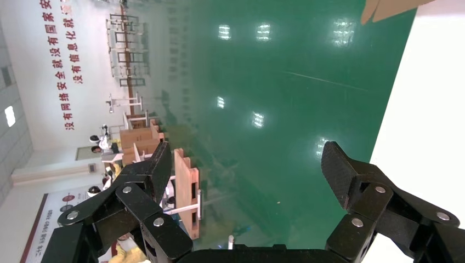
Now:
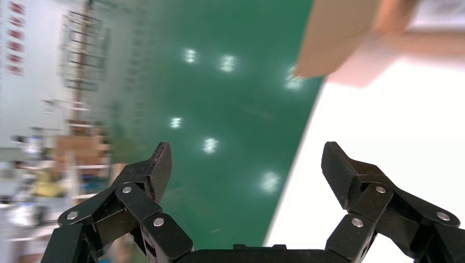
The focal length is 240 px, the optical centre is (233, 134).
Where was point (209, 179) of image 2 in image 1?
[263, 155]
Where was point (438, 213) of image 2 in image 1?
on the gripper
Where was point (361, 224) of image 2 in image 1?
on the gripper
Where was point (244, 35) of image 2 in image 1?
out of view
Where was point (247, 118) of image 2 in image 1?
[295, 87]
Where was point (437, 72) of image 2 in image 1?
out of view
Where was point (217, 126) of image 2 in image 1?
[264, 101]
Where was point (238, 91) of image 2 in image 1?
[281, 60]
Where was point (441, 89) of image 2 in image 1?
out of view
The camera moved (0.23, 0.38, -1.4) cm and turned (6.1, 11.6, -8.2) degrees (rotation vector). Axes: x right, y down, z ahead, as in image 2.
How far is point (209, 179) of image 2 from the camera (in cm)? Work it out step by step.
Same point in image 1: (263, 155)
Lens distortion: small
Corrected for the turn = (263, 155) rotated by (-6.1, -11.6, 8.2) degrees = (209, 182)
Parallax in y = 182 - 179 = 3 px, too small to triangulate
Depth: about 52.3 cm
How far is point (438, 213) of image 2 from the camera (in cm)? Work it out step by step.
Same point in image 1: it moves with the camera, so can't triangulate
Depth: about 9.0 cm
